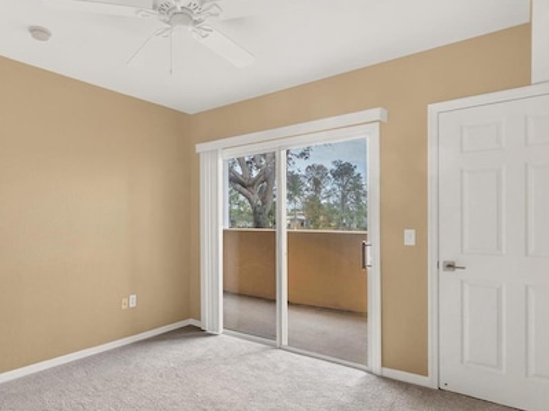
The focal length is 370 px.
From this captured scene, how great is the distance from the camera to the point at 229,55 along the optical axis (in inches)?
93.3

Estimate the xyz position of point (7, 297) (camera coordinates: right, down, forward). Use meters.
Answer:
(-2.15, 0.74, 2.68)

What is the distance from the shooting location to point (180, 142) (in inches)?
172

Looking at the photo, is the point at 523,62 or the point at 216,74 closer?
the point at 523,62

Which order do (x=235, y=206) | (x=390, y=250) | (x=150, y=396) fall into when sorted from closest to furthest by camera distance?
(x=150, y=396)
(x=390, y=250)
(x=235, y=206)

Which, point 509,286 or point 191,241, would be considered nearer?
point 509,286

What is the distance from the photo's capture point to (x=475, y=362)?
9.13ft

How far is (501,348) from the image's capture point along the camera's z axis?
271cm

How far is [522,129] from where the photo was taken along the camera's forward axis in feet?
8.87

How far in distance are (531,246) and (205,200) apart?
296 cm

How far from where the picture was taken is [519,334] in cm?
266

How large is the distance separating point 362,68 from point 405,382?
8.48 feet

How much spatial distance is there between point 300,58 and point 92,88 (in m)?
1.96

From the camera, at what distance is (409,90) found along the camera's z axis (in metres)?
3.10

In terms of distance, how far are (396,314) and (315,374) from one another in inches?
32.5

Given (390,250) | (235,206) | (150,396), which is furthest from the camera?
(235,206)

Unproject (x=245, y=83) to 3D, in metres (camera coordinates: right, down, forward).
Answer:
(-0.30, -1.16, 3.56)

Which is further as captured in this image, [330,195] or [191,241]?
[191,241]

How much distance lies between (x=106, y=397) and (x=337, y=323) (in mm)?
2269

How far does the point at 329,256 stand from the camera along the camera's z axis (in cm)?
377

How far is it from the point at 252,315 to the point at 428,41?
9.75 feet

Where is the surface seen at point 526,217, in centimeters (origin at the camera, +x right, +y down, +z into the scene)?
(162, 9, 267)

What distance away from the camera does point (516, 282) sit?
8.82ft
